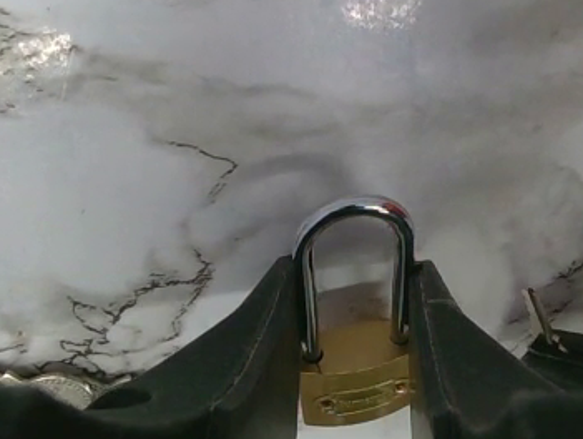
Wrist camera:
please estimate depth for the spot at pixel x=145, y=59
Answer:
Approximately 0.120 m.
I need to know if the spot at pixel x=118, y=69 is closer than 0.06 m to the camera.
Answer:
nope
